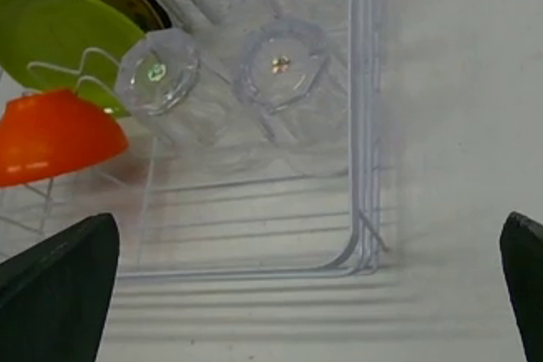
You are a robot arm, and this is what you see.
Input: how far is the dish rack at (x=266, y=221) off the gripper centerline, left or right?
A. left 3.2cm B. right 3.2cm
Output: A
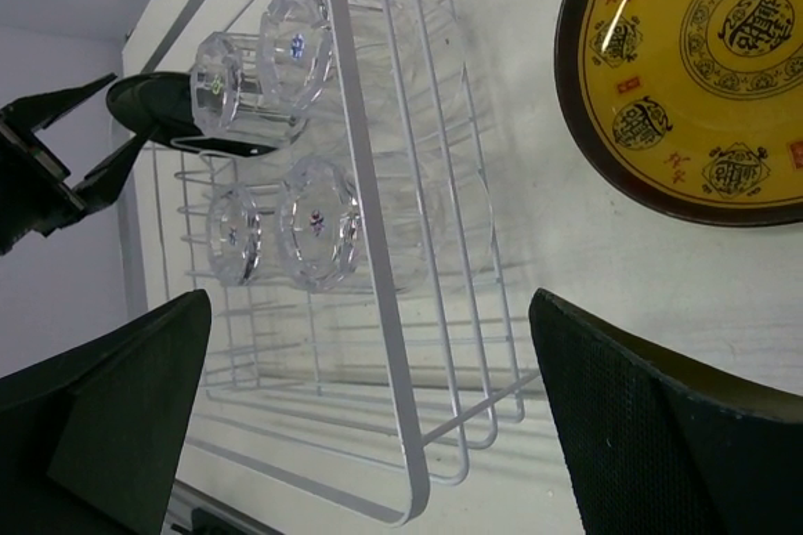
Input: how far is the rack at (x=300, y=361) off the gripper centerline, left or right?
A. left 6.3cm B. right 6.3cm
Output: A
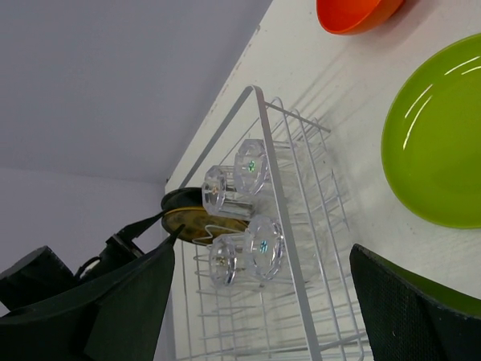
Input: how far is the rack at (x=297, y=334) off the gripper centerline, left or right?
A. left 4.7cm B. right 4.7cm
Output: B
